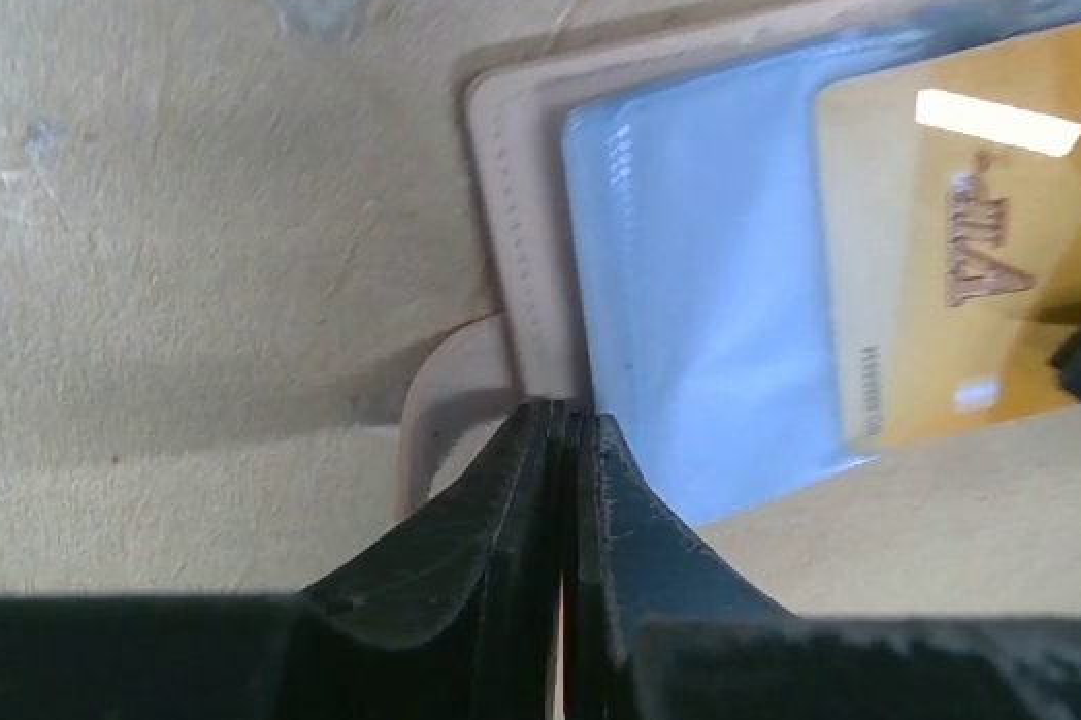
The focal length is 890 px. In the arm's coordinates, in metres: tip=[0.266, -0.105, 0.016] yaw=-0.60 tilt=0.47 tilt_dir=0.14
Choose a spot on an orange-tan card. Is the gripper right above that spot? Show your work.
Orange-tan card: pixel (985, 252)
Going straight down, the gripper lands at: (546, 381)
Offset right in the image ≈ 0.079 m
Offset up in the image ≈ 0.019 m
Image right, in the arm's axes = (cos(yaw), sin(yaw)) = (cos(-0.60), sin(-0.60)) = (0.825, -0.565)
Image up, in the arm's axes = (-sin(yaw), cos(yaw)) = (0.565, 0.825)
Move = offset right × image right + offset up × image up = 0.079 × (0.825, -0.565) + 0.019 × (0.565, 0.825) = (0.076, -0.029) m
Goal = tip + move = (0.266, -0.105) + (0.076, -0.029) = (0.342, -0.134) m
Length of the move = √(0.076² + (-0.029)²) = 0.081 m
Lined up (within 0.02 m)? 0.081 ≥ 0.02, so no
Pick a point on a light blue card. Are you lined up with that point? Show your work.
Light blue card: pixel (696, 291)
Going straight down, the gripper lands at: (546, 381)
Offset right in the image ≈ 0.026 m
Offset up in the image ≈ 0.018 m
Image right, in the arm's axes = (cos(yaw), sin(yaw)) = (cos(-0.60), sin(-0.60)) = (0.825, -0.565)
Image up, in the arm's axes = (-sin(yaw), cos(yaw)) = (0.565, 0.825)
Move = offset right × image right + offset up × image up = 0.026 × (0.825, -0.565) + 0.018 × (0.565, 0.825) = (0.032, 0.000) m
Goal = tip + move = (0.266, -0.105) + (0.032, 0.000) = (0.298, -0.105) m
Length of the move = √(0.032² + 0.000²) = 0.032 m
Lined up (within 0.02 m)? 0.032 ≥ 0.02, so no
